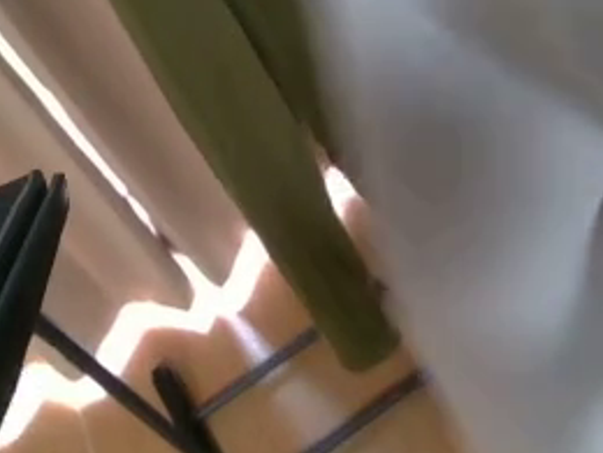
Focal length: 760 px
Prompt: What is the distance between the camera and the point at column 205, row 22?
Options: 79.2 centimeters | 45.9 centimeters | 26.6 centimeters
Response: 45.9 centimeters

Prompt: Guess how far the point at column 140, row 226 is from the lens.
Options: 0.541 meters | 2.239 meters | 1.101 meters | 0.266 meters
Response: 1.101 meters

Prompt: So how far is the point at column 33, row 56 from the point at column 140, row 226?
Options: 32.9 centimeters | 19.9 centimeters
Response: 32.9 centimeters

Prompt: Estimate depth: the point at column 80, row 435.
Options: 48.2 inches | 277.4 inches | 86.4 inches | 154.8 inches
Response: 48.2 inches

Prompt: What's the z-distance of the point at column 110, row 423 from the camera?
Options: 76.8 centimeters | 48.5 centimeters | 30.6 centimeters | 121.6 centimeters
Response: 121.6 centimeters

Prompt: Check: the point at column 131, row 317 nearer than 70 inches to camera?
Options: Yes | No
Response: Yes

